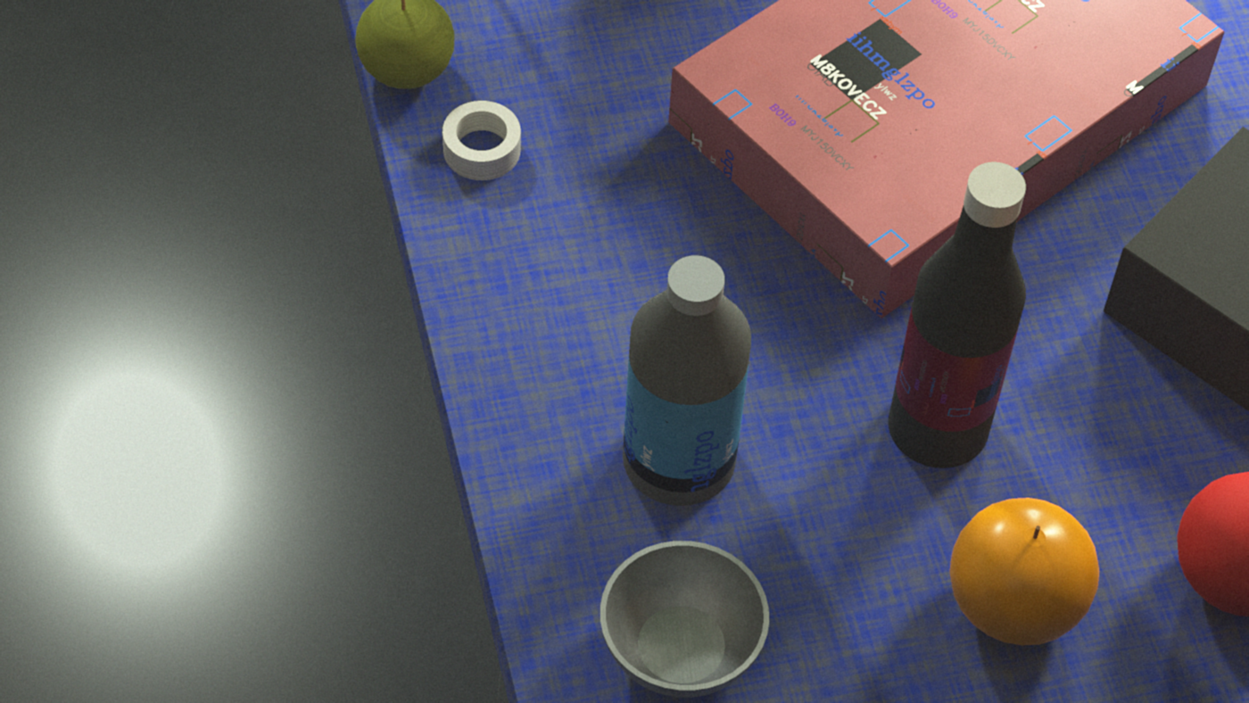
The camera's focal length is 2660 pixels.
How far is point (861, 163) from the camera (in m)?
1.609
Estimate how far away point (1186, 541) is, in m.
1.475
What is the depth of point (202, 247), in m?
2.562
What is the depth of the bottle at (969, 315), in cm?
146.7
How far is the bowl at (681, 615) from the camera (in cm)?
145.2
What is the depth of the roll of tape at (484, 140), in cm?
164.5
